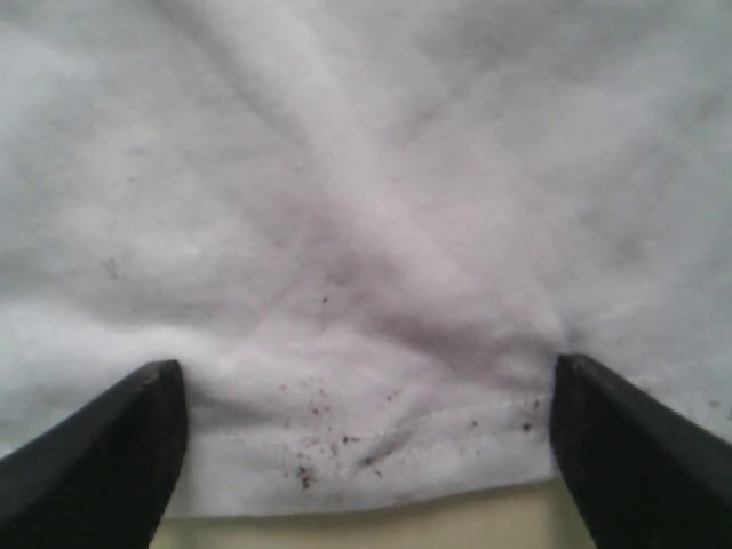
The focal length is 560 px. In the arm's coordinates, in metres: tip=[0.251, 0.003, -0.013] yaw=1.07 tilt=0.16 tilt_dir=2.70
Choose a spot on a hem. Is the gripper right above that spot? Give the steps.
Hem: at (378, 459)
Where the gripper would land: (371, 398)
Offset right in the image ≈ 0.001 m
Offset up in the image ≈ -0.013 m
Image right, in the arm's axes = (cos(yaw), sin(yaw)) = (cos(1.07), sin(1.07)) = (0.480, 0.877)
Image up, in the arm's axes = (-sin(yaw), cos(yaw)) = (-0.877, 0.480)
Move = offset right * image right + offset up * image up = 0.001 * (0.480, 0.877) + (-0.013) * (-0.877, 0.480) = (0.012, -0.005) m
Target = tip + move = (0.251, 0.003) + (0.012, -0.005) = (0.263, -0.002) m
Length of the move = sqrt(0.012^2 + (-0.005)^2) = 0.013 m
Lined up (within 0.02 m)? 0.013 < 0.02, so yes
